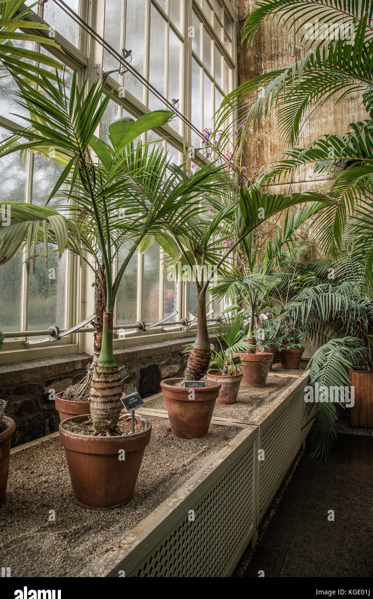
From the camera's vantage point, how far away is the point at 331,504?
2.28 meters

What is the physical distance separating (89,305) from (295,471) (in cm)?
185

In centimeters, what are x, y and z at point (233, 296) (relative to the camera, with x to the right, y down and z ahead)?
(35, -2, 290)

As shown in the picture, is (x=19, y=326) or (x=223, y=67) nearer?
(x=19, y=326)

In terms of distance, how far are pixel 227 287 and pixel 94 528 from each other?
1.71m

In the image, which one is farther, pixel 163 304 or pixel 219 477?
pixel 163 304

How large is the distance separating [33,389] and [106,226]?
986 mm

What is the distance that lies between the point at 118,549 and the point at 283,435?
5.60 ft

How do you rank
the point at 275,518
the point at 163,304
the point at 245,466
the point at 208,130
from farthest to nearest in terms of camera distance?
1. the point at 208,130
2. the point at 163,304
3. the point at 275,518
4. the point at 245,466

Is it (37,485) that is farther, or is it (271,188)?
(271,188)

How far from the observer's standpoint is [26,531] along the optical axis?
40.8 inches

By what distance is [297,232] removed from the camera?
5.06 m

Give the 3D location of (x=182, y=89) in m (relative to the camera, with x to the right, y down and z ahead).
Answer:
(-0.04, -2.05, 3.80)

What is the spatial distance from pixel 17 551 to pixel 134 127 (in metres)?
1.13

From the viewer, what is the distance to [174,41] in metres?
3.71

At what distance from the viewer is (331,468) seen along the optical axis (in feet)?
9.20

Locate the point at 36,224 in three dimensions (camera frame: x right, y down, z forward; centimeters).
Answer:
(-35, -18, 93)

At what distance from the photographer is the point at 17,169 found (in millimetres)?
1940

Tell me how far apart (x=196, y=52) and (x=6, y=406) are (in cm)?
419

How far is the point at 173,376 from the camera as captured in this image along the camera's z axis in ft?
10.4

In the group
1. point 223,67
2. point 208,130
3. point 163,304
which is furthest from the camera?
point 223,67

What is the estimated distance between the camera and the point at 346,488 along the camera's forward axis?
248 cm

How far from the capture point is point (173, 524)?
1.07m
